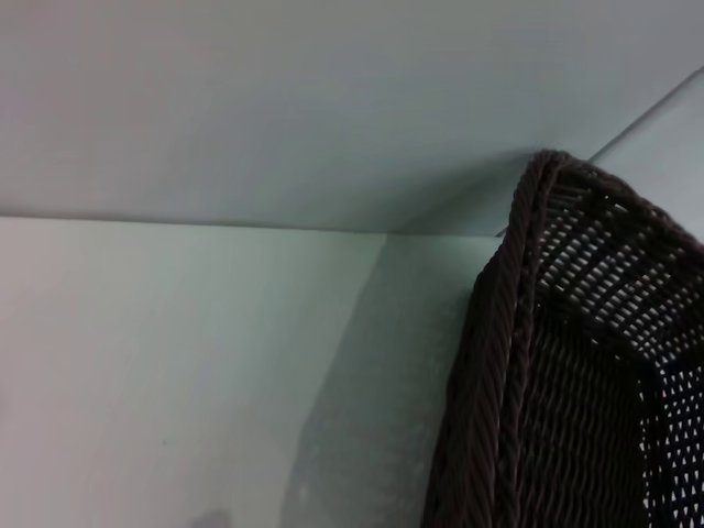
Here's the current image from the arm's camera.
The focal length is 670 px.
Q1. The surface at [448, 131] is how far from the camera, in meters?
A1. 0.34 meters.

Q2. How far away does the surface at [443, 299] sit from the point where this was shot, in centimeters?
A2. 42 centimeters.

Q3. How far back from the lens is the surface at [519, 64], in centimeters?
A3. 31 centimeters.

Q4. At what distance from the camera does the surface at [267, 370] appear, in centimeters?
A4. 32 centimeters.

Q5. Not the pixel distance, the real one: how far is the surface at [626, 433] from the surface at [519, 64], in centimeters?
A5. 26 centimeters.

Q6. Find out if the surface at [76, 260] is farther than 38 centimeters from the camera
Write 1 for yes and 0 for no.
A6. 0

